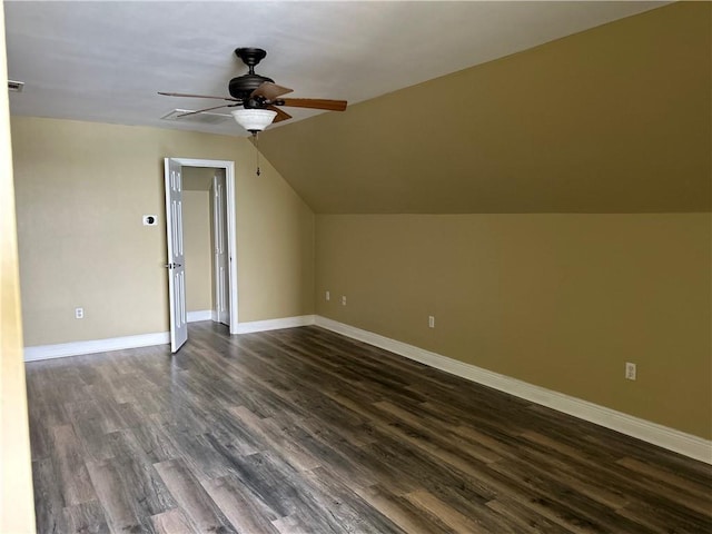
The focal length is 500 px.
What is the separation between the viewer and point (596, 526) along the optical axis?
2436 mm

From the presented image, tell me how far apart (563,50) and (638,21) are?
40cm

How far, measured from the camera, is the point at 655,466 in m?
3.03

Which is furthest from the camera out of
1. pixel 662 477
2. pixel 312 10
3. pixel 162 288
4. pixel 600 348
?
pixel 162 288

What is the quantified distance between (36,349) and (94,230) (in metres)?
1.36

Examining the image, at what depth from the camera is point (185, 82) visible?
3660 millimetres

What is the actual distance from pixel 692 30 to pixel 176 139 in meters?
5.04

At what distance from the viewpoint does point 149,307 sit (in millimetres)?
5781

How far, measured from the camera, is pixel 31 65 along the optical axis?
3.26m

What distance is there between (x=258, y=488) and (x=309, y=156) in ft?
12.3

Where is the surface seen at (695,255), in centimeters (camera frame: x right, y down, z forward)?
(211, -7, 311)

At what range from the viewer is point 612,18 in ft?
7.96

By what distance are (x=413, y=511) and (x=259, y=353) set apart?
10.7 feet

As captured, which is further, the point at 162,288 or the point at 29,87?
the point at 162,288

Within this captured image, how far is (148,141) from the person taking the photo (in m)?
5.61

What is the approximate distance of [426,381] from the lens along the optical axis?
4598 mm

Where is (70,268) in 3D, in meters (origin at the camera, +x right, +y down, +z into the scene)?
(-3.03, 0.02, 5.31)

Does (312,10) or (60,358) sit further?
(60,358)

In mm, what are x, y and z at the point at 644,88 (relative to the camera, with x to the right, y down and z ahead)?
(1509, -933, 2617)

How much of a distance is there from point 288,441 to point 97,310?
3.25 m

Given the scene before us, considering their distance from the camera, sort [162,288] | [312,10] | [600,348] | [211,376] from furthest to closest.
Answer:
[162,288] → [211,376] → [600,348] → [312,10]

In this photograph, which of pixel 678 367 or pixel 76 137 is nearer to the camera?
pixel 678 367

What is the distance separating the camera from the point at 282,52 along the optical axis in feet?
9.81
